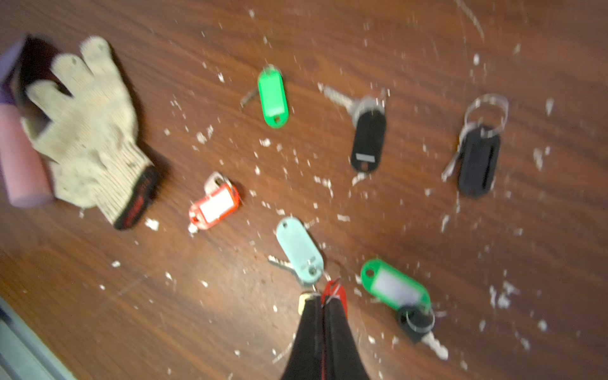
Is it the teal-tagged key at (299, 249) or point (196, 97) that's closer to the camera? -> the teal-tagged key at (299, 249)
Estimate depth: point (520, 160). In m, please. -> 0.153 m
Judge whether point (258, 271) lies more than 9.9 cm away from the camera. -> yes
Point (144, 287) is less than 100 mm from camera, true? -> no
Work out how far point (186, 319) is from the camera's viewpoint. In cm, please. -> 18.2 cm
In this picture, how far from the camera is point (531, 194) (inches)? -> 5.8 in
